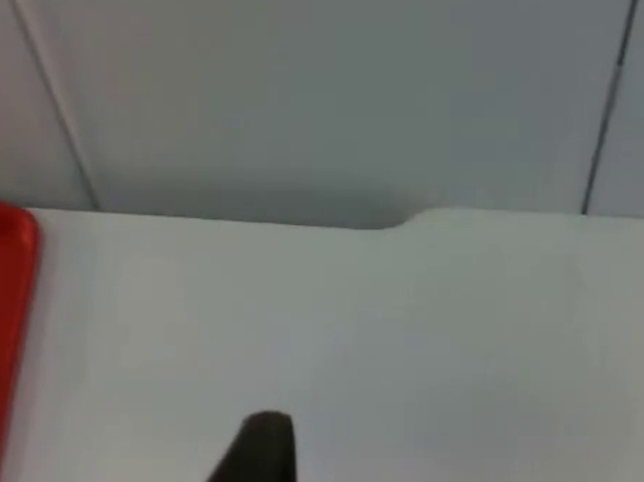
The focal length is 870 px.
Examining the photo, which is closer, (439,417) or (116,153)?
(439,417)

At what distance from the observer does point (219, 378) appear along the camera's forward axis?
595 millimetres

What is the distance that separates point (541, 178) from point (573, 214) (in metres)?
0.050

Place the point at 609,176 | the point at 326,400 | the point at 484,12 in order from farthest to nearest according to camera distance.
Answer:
the point at 609,176, the point at 326,400, the point at 484,12

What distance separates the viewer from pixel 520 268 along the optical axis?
0.643 metres

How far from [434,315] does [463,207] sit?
110 millimetres

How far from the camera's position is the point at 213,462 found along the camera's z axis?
55.5 cm

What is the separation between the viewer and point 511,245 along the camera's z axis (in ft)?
2.163

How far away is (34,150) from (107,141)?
0.065 meters

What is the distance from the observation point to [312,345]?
60.9cm

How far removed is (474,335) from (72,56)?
0.341 meters

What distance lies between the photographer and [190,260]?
0.667 m

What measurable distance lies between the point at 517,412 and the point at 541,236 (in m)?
0.158

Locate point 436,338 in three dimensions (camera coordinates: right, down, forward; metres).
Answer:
(0.080, 0.068, 0.607)

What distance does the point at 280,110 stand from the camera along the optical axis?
623mm

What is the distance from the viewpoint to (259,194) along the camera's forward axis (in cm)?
70.4

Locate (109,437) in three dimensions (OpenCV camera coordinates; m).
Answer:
(-0.138, 0.128, 0.571)

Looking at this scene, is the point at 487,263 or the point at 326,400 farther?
the point at 487,263

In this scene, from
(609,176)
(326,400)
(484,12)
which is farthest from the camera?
(609,176)

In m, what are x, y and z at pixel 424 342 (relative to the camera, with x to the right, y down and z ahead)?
(0.072, 0.071, 0.605)

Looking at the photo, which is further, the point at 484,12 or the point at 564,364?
the point at 564,364

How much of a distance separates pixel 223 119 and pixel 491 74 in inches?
7.75

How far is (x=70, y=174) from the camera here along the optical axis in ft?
2.336
